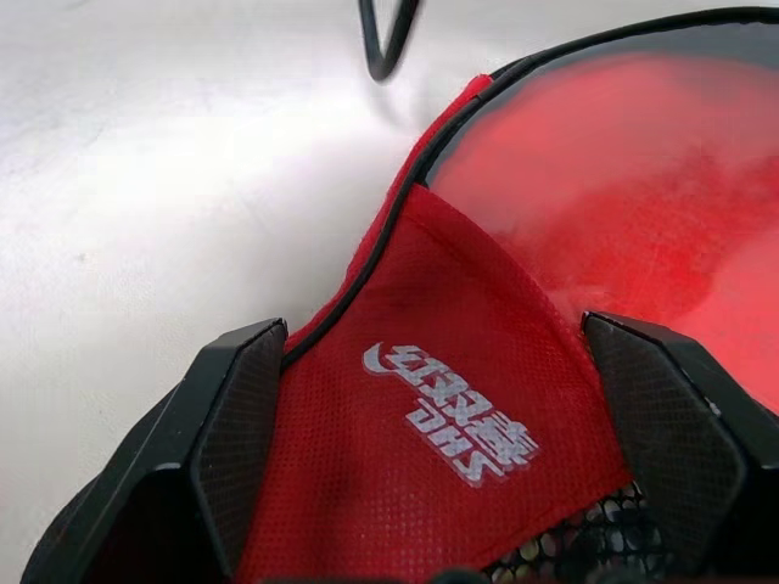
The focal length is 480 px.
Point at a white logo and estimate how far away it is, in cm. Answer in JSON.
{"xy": [482, 441], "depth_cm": 8.8}
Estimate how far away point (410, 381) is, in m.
0.097
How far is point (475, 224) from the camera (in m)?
0.111
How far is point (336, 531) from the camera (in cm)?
8.0
